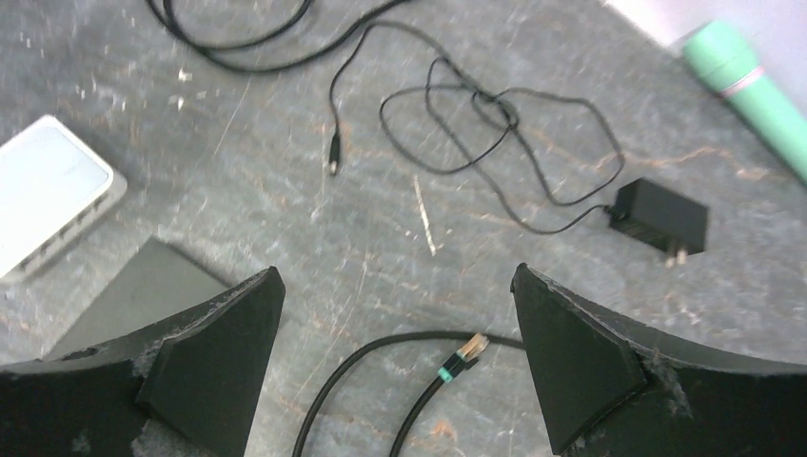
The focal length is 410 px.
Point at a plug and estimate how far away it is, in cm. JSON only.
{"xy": [657, 216], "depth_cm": 34.7}
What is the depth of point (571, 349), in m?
0.10
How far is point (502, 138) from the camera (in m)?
0.36
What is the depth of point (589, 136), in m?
0.39
